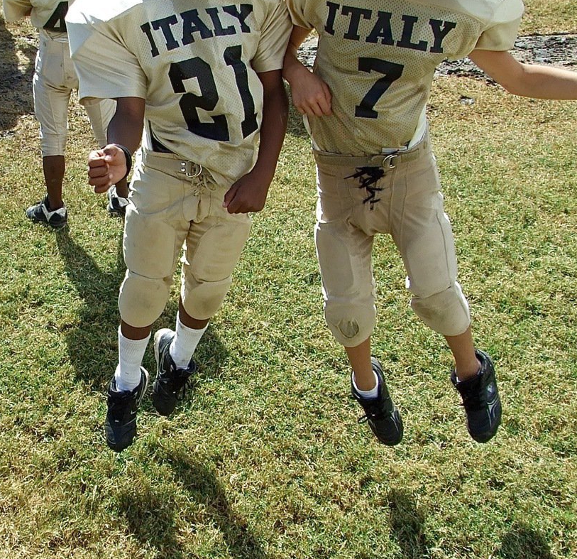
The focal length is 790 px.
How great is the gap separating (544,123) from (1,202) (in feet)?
11.5

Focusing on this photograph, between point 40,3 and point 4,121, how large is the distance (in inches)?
58.4

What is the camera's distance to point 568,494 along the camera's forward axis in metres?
2.78

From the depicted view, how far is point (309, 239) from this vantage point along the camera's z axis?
4.14m

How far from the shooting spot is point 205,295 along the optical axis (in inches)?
113

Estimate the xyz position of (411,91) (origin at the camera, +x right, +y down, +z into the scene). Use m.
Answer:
(0.40, -0.62, 2.55)

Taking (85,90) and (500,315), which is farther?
(500,315)

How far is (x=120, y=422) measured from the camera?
2.85m

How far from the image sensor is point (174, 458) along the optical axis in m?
2.93

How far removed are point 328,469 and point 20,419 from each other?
1189 millimetres

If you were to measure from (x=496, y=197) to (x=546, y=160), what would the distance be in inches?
23.9

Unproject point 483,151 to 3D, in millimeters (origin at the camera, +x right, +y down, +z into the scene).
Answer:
(1233, -807, 4919)

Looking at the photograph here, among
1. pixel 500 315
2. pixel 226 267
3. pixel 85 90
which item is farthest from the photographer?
pixel 500 315

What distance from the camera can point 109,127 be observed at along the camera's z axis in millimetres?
2403

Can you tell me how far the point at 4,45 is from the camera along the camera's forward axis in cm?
626

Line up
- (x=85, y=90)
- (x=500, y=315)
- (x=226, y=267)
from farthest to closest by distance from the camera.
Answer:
1. (x=500, y=315)
2. (x=226, y=267)
3. (x=85, y=90)

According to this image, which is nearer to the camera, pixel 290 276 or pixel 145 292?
pixel 145 292

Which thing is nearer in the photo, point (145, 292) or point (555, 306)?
point (145, 292)

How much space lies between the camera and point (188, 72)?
2469 mm

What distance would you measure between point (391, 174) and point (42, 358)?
1.68 meters

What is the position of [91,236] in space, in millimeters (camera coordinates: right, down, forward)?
(-1028, -228, 4140)

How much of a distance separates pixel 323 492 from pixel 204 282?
33.5 inches

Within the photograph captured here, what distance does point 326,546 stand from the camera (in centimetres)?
264
